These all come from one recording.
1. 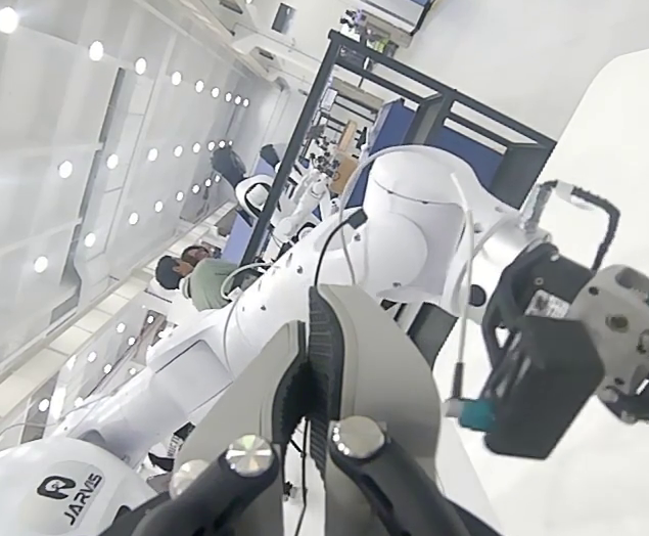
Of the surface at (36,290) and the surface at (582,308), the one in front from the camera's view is the surface at (582,308).
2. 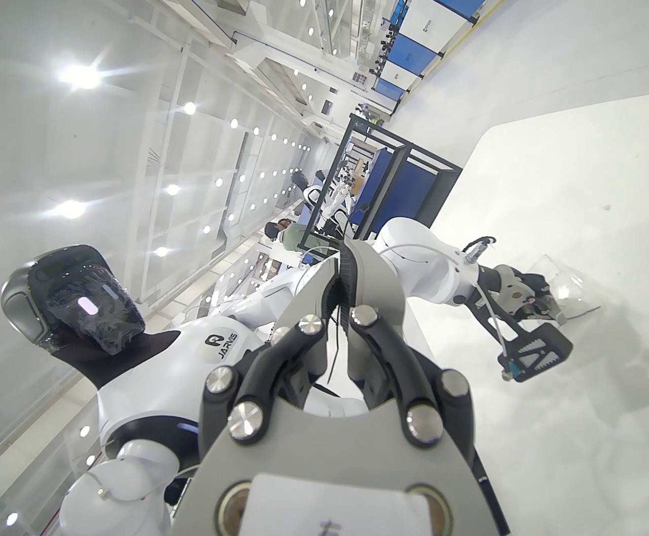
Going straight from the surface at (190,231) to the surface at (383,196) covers 5.15 m.
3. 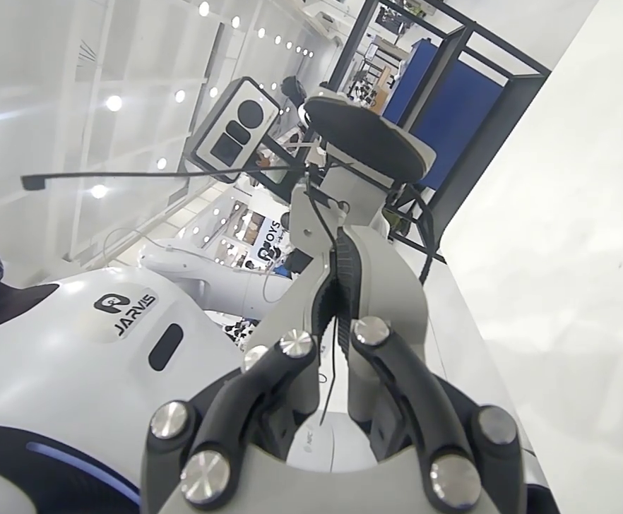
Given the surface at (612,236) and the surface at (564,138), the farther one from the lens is the surface at (564,138).
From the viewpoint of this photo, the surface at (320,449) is 0.45 m away.
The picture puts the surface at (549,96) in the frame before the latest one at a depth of 1.39 m.
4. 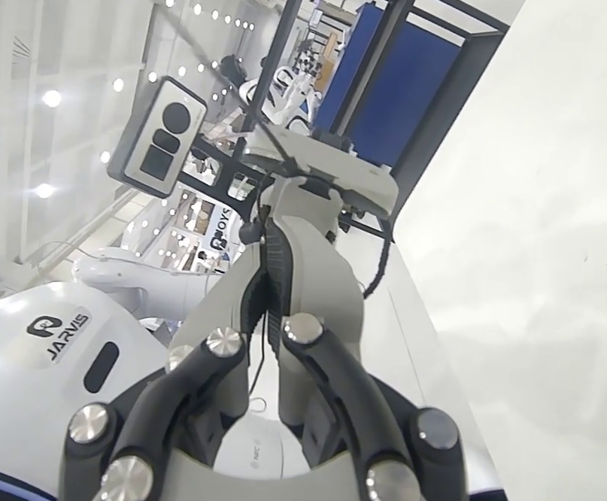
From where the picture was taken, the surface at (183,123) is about 0.22 m away.
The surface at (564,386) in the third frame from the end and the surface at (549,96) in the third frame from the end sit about 1.96 m from each other.
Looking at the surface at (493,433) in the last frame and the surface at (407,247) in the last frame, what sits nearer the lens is the surface at (493,433) in the last frame.
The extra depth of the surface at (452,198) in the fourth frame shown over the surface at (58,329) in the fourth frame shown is 0.27 m.
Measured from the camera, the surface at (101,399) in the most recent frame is 0.36 m away.
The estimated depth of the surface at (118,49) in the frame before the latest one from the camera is 3.98 m.
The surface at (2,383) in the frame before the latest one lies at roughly 0.31 m from the camera.
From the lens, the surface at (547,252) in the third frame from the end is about 0.39 m away.
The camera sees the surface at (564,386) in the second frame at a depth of 0.29 m.
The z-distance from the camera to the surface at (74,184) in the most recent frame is 5.06 m.
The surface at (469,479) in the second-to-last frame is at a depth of 0.06 m.
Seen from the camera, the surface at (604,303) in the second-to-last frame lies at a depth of 0.34 m.
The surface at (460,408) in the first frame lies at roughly 0.24 m from the camera.
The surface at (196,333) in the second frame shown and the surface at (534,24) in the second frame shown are 3.16 m apart.
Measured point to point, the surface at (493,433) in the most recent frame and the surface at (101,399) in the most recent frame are 0.41 m apart.
